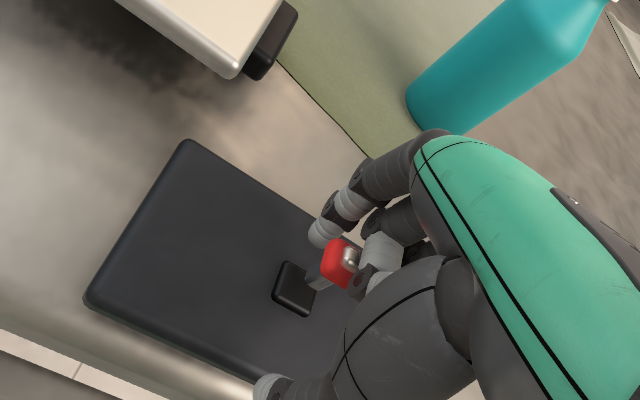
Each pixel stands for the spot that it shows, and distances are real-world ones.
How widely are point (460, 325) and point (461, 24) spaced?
1.603 feet

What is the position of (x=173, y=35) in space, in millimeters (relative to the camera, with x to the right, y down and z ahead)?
(-67, -75, 208)

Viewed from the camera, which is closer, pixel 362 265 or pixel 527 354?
pixel 527 354

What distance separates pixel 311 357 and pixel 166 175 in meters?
0.105

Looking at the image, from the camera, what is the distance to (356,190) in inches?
7.20

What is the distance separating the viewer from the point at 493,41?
12.13 inches

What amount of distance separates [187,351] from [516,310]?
14.2cm

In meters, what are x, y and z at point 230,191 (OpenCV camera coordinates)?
(-0.043, -0.004, 0.218)

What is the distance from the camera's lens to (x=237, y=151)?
10.18 inches

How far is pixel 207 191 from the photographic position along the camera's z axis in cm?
21.1

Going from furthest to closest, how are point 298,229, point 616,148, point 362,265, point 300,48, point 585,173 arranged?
point 616,148
point 585,173
point 300,48
point 298,229
point 362,265

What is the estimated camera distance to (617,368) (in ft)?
0.218

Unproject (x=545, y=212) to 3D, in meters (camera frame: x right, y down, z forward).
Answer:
(0.047, 0.003, 0.095)

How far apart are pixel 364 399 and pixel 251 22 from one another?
0.190 m

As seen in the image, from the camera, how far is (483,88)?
0.325m

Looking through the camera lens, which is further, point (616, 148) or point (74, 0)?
point (616, 148)

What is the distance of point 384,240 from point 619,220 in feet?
1.624

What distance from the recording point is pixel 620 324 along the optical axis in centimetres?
7.1

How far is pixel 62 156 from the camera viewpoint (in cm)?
20.2

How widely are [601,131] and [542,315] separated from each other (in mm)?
675

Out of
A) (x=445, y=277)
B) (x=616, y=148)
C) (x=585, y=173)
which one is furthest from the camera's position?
(x=616, y=148)

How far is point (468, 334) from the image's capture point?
9.2 centimetres

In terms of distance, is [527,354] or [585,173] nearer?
[527,354]
